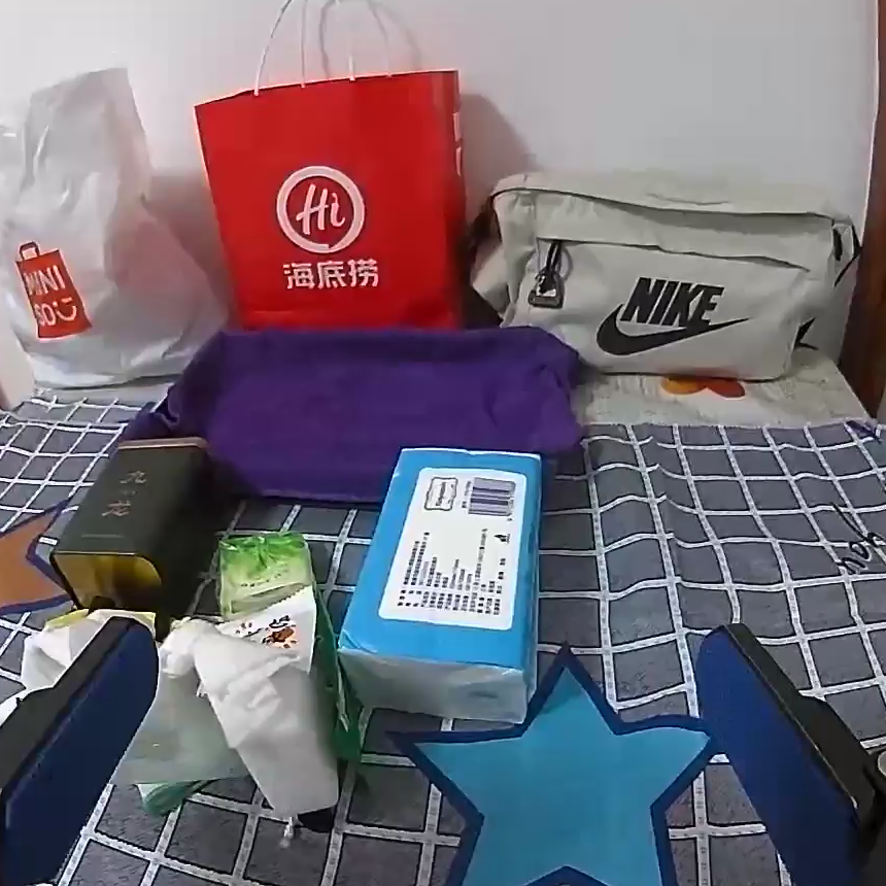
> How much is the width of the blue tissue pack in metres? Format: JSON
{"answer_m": 0.090}
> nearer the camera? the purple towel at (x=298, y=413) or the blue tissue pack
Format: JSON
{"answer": "blue tissue pack"}
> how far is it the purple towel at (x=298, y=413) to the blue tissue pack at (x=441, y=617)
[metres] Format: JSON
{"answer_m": 0.302}
